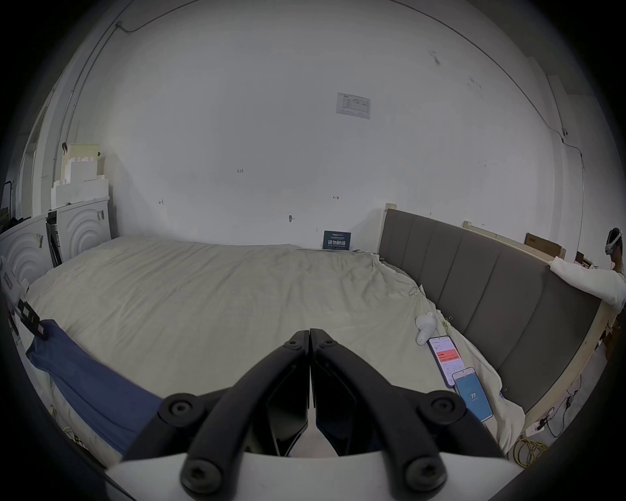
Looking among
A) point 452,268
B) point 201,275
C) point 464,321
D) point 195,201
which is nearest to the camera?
point 464,321

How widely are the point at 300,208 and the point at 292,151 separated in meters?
0.357

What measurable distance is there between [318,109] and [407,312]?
1.183 meters

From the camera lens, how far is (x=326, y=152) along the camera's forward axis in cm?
102.9

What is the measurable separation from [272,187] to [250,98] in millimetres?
627

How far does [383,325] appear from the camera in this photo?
482 millimetres

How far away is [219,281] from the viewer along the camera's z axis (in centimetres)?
63.2

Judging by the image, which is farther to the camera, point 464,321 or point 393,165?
point 393,165

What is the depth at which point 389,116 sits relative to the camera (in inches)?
37.74

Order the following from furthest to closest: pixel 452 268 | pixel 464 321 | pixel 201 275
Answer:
pixel 201 275
pixel 452 268
pixel 464 321

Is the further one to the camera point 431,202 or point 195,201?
point 431,202

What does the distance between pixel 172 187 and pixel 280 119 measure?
0.861m

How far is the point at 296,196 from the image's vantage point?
1.100 meters

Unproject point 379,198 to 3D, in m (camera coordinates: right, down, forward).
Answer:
(0.433, -0.344, 1.134)

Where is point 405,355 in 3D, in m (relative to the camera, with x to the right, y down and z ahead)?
(0.226, 0.258, 0.375)

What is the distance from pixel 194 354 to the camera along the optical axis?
31.9cm

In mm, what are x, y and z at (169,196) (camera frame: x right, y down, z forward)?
(-1018, -385, 1016)

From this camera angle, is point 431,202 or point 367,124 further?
point 431,202

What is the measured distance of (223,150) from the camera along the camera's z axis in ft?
3.182

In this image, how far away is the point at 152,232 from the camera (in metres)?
1.075

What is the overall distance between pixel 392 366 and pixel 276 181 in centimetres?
107.1

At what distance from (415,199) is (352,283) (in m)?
0.870

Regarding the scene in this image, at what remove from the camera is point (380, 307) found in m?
0.564
